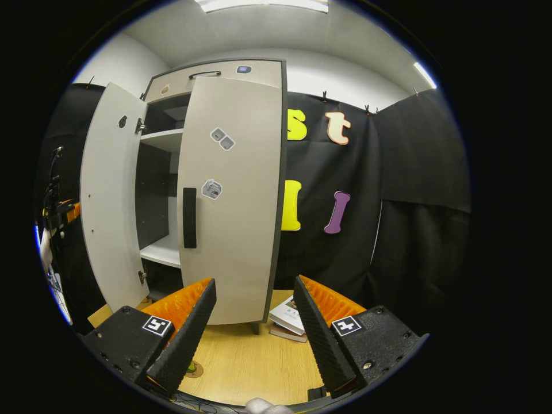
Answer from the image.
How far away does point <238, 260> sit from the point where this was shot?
Roughly 40.4 cm.
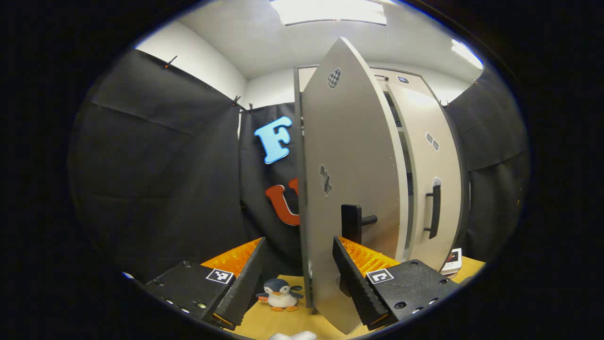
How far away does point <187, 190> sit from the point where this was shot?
Roughly 53.2 cm.
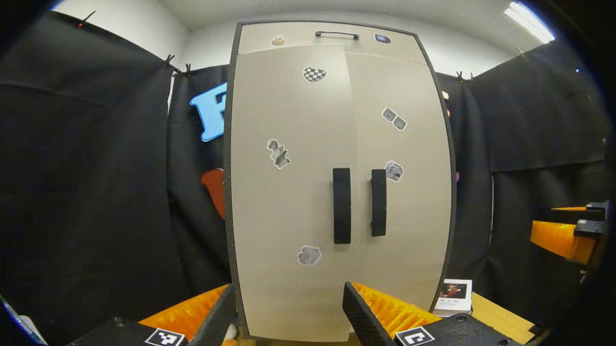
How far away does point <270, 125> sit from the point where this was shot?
Roughly 41.0 cm.
